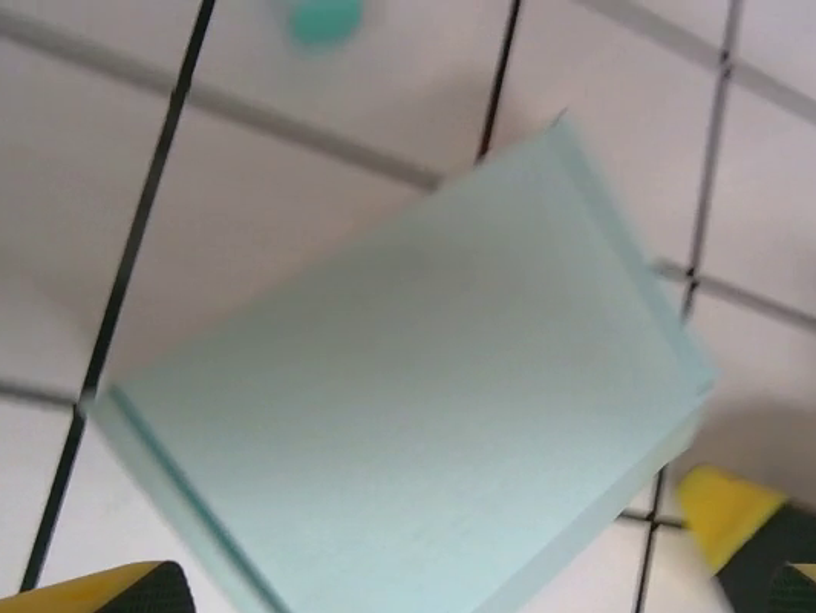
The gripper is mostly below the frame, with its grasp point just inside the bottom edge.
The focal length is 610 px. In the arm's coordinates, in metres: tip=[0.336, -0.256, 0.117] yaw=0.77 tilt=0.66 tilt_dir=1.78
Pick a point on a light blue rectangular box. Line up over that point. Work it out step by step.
Light blue rectangular box: pixel (386, 451)
Spot straight below the gripper: (372, 520)
Error right in the image ≈ 0.003 m
Error up in the image ≈ 0.018 m
Image right, in the arm's axes = (cos(yaw), sin(yaw)) = (cos(0.77), sin(0.77)) = (0.718, 0.696)
Image up, in the arm's axes = (-sin(yaw), cos(yaw)) = (-0.696, 0.718)
Move = error right × image right + error up × image up = 0.003 × (0.718, 0.696) + 0.018 × (-0.696, 0.718) = (-0.010, 0.015) m
Target = tip + move = (0.336, -0.256) + (-0.010, 0.015) = (0.326, -0.241) m
Distance to move = √((-0.010)² + 0.015²) = 0.018 m
Lined up already (within 0.02 m)? 0.018 < 0.02, so yes
